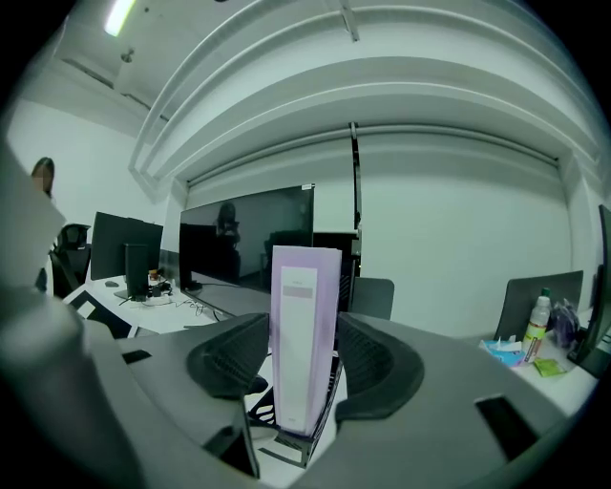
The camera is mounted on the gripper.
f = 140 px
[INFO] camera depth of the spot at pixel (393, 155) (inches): 23.6
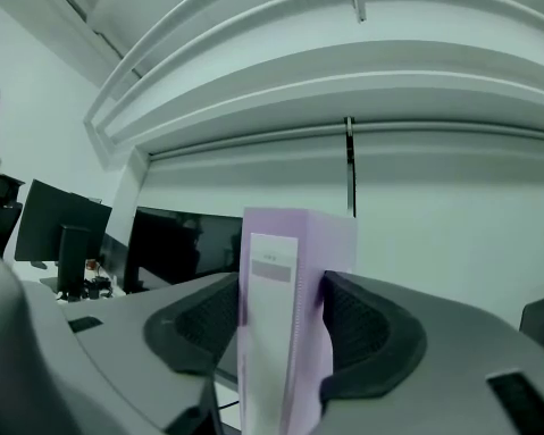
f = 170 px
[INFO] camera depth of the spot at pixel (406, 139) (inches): 23.5
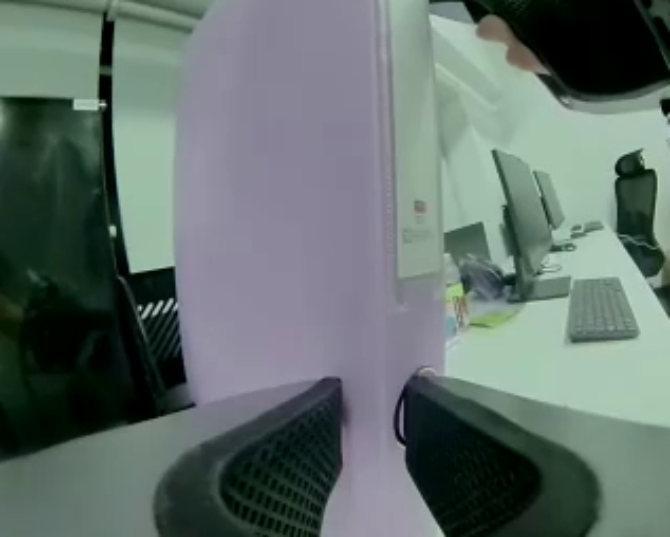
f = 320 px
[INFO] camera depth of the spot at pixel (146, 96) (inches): 25.7
